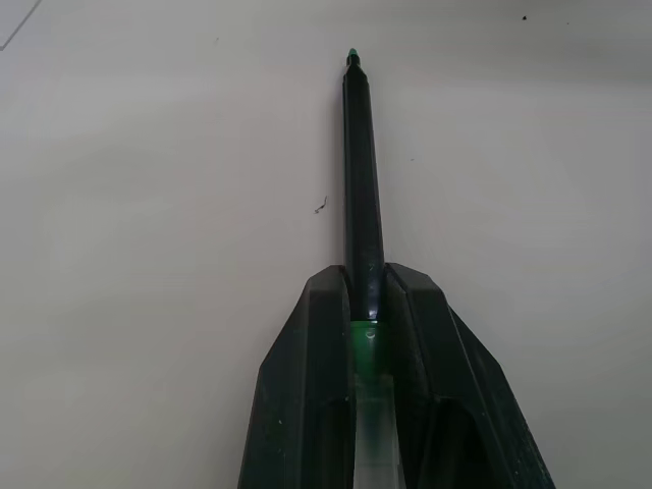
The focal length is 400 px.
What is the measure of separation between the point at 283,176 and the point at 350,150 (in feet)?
0.07

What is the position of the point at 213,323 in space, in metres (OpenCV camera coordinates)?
(-0.029, 0.019, 0.101)

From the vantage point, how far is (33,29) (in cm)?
18.7

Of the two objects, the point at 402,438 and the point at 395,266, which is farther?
the point at 395,266

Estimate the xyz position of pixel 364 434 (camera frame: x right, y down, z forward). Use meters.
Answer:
(0.007, 0.038, 0.081)

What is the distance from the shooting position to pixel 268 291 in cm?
10.3

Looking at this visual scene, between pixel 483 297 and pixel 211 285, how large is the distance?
0.07m

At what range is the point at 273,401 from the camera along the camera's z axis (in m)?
0.06

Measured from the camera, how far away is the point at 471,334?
2.76 inches

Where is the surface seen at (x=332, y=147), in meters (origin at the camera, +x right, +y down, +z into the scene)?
(0.002, -0.032, 0.125)

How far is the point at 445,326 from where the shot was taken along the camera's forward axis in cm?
6.9

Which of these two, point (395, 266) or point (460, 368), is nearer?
point (460, 368)

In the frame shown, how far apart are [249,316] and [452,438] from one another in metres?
0.06

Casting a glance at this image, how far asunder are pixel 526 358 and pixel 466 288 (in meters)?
0.02

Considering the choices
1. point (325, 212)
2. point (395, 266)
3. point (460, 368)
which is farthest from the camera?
point (325, 212)

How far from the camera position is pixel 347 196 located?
0.11 m

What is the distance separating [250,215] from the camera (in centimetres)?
11.6

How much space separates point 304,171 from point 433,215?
4.0cm

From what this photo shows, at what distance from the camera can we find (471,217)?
0.358 feet

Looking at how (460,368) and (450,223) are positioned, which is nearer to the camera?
(460,368)

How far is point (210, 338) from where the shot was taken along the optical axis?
0.10m

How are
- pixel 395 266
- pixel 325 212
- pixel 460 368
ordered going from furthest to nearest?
pixel 325 212 → pixel 395 266 → pixel 460 368

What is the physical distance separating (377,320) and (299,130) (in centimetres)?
7.2
